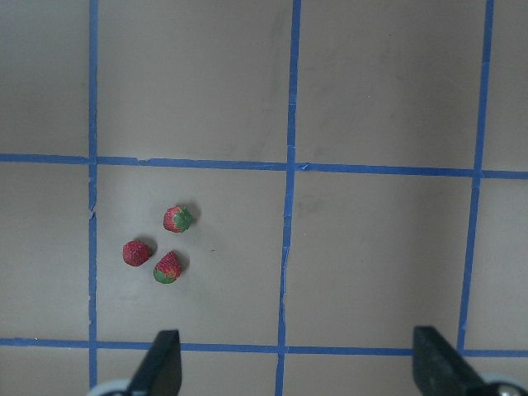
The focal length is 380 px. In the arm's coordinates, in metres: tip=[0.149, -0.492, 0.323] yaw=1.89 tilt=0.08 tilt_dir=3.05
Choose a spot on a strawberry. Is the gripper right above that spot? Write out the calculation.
Strawberry: at (167, 270)
Where the gripper would land: (270, 236)
Offset right in the picture ≈ -0.123 m
Offset up in the picture ≈ -0.033 m
Picture right, in the arm's axes = (cos(yaw), sin(yaw)) = (cos(1.89), sin(1.89)) = (-0.314, 0.949)
Picture up, in the arm's axes = (-sin(yaw), cos(yaw)) = (-0.949, -0.314)
Move = offset right · picture right + offset up · picture up = -0.123 · (-0.314, 0.949) + (-0.033) · (-0.949, -0.314) = (0.070, -0.106) m
New position = tip + move = (0.149, -0.492) + (0.070, -0.106) = (0.219, -0.598) m
Length of the move = √(0.070² + (-0.106)²) = 0.127 m
Lined up (within 0.02 m)? 0.127 ≥ 0.02, so no
